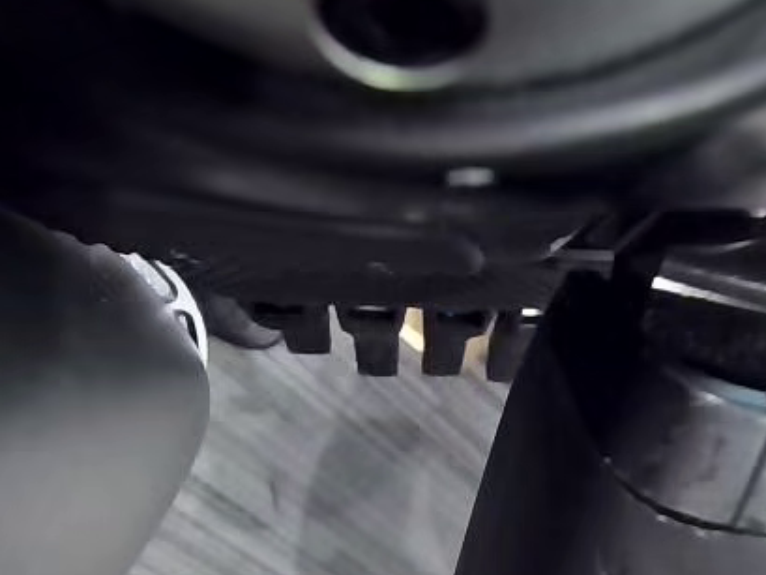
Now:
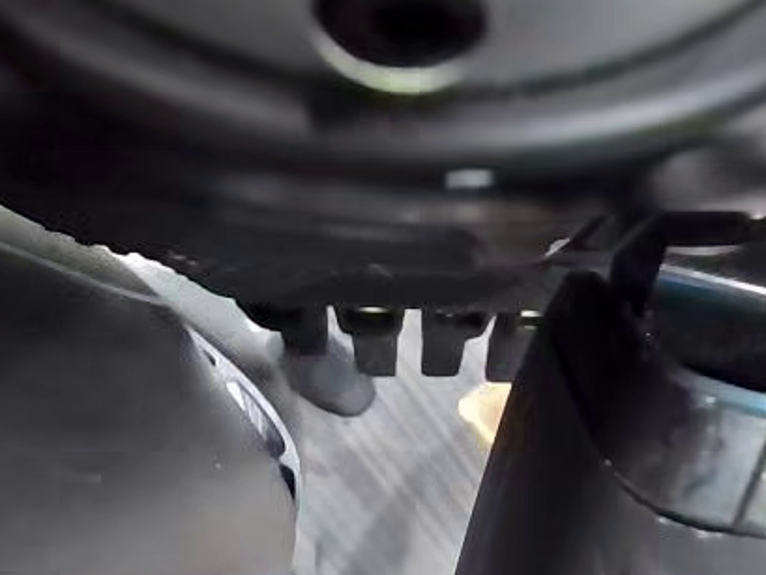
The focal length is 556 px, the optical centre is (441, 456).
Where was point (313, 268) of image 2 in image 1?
on the gripper
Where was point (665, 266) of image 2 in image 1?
on the gripper
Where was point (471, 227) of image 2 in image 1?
on the gripper
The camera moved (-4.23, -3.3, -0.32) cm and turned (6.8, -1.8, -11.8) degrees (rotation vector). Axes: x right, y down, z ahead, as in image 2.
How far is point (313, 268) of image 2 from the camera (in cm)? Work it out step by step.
Match in image 1: it moves with the camera, so can't triangulate
Depth ≈ 6.3 cm
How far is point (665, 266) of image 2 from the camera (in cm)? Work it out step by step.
Match in image 1: it moves with the camera, so can't triangulate
Depth ≈ 4.8 cm
